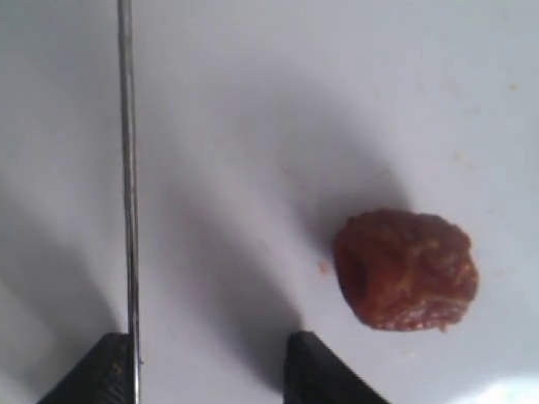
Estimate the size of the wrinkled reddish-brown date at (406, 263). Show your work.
Actual span: about 2.3 cm
Edges: (406, 212), (406, 330)
Span in pixels = 330 - 212 = 118 px
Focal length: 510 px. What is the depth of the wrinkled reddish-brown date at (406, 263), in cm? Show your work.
Depth = focal length * actual span / span in pixels = 510 * 2.3 / 118 = 9.9 cm
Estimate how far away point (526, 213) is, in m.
0.116
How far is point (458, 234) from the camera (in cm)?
9.7
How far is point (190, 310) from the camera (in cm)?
12.1
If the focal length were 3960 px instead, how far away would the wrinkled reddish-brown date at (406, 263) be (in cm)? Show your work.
Depth = focal length * actual span / span in pixels = 3960 * 2.3 / 118 = 77.2 cm
